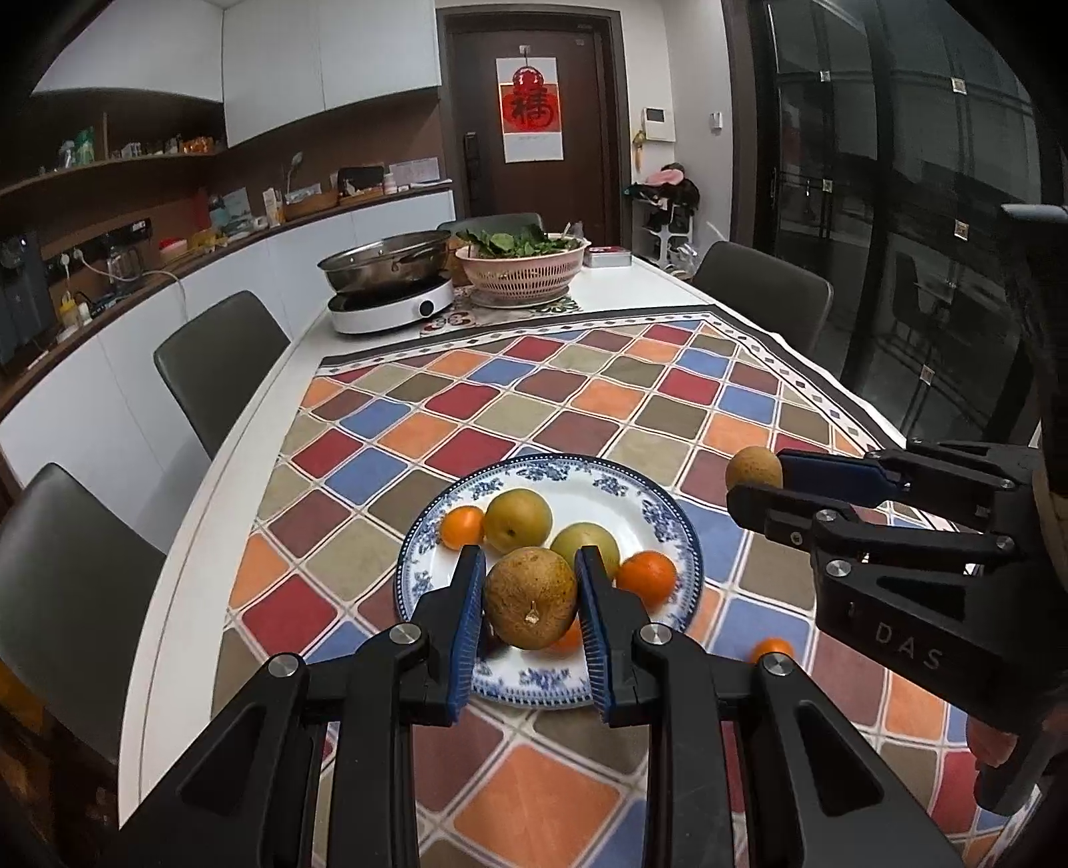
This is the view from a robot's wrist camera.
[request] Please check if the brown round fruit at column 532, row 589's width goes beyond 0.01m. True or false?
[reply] True.
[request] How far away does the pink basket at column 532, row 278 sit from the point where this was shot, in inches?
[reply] The depth is 25.6in.
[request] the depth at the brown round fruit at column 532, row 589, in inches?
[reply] That's 3.9in.
